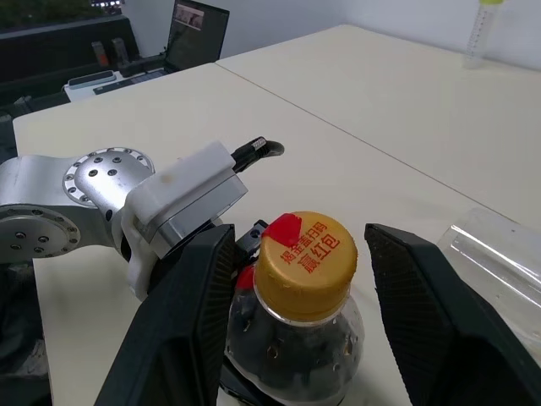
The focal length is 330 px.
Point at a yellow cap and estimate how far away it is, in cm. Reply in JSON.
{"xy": [303, 279], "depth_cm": 8.9}
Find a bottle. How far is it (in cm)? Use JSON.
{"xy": [296, 333], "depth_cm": 10.9}
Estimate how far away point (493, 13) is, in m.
0.52
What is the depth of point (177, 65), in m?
1.03
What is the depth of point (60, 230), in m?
0.21
